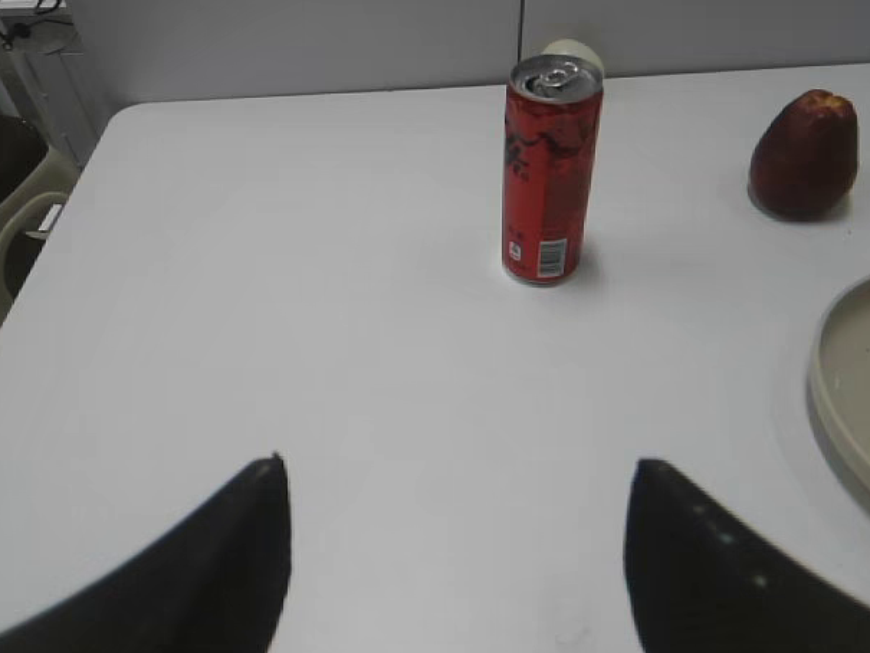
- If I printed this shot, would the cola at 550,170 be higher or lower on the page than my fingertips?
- higher
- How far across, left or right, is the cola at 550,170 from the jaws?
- 5.9 centimetres right
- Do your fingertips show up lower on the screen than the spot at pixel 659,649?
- no
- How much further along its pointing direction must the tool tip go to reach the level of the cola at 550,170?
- 32.9 centimetres
